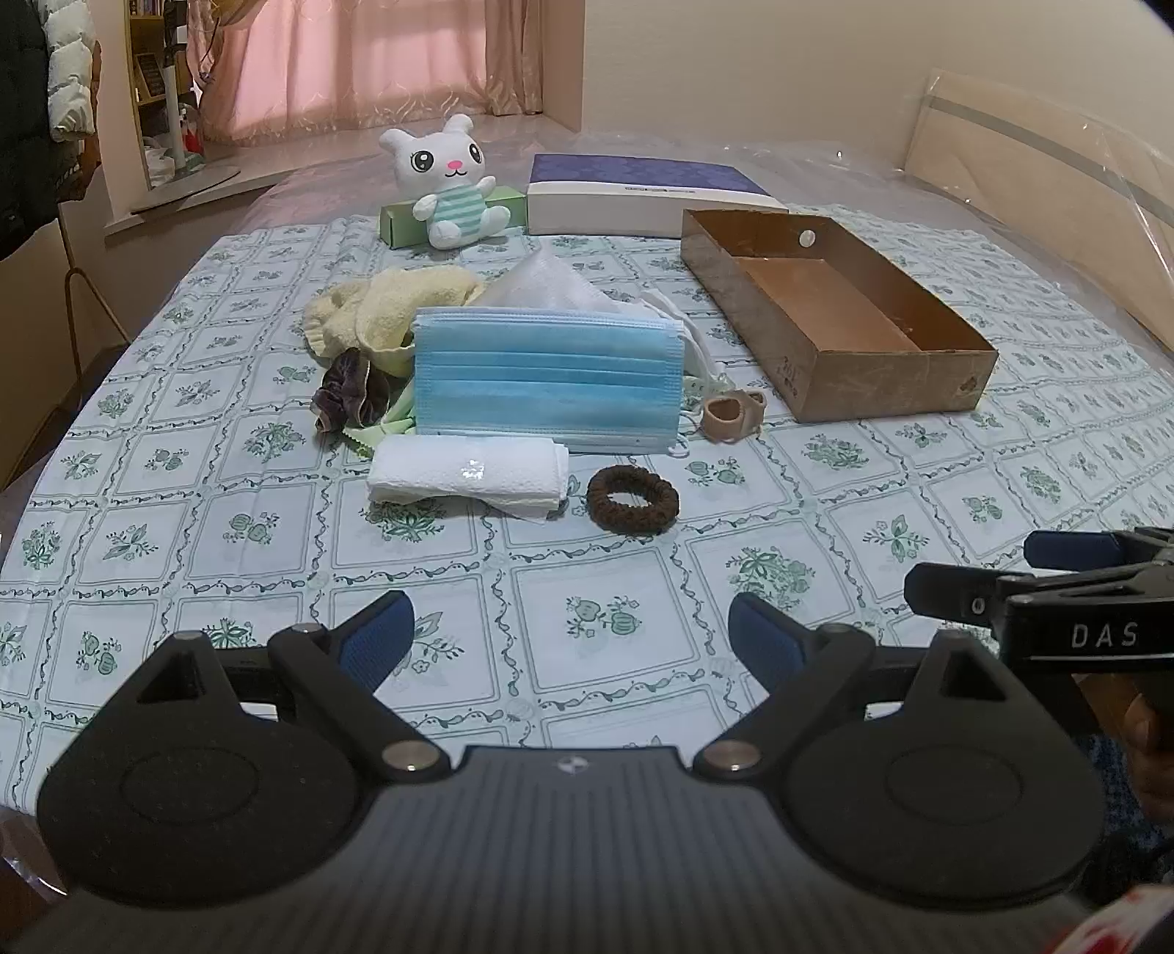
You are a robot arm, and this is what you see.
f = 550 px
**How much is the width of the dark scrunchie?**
About 0.055m, judging by the image.

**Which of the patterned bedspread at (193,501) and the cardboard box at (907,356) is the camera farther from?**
The cardboard box is further.

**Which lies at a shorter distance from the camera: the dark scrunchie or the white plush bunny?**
I'd say the dark scrunchie.

